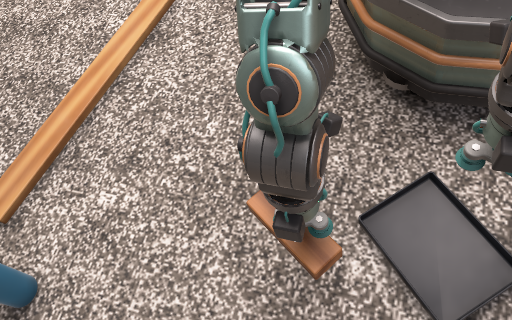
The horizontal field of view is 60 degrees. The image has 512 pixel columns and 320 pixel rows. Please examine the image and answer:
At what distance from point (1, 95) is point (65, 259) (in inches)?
20.52

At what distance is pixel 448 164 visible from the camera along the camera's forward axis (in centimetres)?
80.9

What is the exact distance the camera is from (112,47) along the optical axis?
1093mm

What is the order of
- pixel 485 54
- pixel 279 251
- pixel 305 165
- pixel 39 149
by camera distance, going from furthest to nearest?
1. pixel 39 149
2. pixel 279 251
3. pixel 485 54
4. pixel 305 165

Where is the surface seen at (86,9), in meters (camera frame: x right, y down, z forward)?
(-0.472, -0.419, 1.223)

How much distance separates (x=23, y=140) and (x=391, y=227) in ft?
2.763

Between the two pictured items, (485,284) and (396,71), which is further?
(396,71)

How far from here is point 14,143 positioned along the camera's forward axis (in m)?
1.032

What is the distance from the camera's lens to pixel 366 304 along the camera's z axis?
0.719 meters

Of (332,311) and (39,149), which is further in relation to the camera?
(39,149)

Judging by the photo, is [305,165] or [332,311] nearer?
[305,165]

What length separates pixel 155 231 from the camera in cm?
85.4

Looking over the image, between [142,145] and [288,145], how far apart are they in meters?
0.637

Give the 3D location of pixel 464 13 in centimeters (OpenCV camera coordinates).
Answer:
(30.7, -21.6, 64.7)

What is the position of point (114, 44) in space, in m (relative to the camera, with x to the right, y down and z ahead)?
(-0.353, -0.288, 1.097)

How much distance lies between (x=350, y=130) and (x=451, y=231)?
0.267 meters

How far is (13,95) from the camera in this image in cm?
111.1

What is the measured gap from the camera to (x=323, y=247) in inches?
22.14

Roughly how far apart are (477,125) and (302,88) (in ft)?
0.739

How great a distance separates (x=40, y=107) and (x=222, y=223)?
1.892 ft

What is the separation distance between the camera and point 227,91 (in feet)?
3.244

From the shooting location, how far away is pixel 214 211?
2.792ft

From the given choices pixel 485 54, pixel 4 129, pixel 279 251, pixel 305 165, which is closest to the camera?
pixel 305 165
